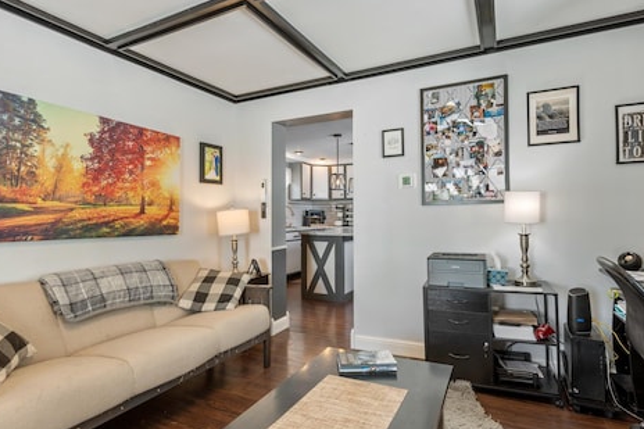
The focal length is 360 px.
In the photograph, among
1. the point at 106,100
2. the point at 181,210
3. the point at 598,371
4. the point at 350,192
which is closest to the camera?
the point at 598,371

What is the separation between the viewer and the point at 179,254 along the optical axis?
128 inches

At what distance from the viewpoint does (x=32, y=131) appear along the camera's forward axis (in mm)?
2224

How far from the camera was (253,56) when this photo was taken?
288 cm

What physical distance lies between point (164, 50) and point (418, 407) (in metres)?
2.87

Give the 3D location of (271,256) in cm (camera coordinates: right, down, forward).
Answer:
(-53, 43, 376)

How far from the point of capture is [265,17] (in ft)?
7.40

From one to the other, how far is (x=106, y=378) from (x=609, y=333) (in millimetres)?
3067

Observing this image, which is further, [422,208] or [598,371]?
[422,208]

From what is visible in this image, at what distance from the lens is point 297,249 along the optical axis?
7.05 m

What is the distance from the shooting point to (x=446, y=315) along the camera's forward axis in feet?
8.30

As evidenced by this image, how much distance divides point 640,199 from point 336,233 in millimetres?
3416

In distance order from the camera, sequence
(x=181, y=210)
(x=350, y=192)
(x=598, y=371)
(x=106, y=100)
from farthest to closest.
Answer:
(x=350, y=192)
(x=181, y=210)
(x=106, y=100)
(x=598, y=371)

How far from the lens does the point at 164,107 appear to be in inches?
124

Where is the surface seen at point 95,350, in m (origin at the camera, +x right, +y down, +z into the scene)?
(-1.31, 0.78, 2.06)

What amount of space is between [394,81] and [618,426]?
280cm

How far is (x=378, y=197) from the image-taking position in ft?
10.6

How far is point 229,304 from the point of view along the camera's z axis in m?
2.83

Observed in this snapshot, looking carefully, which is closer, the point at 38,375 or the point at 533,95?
the point at 38,375

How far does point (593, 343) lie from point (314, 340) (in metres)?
2.20

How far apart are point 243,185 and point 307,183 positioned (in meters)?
3.65

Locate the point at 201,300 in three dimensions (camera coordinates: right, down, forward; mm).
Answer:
(-944, 676, 2823)

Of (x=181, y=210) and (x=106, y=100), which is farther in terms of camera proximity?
(x=181, y=210)
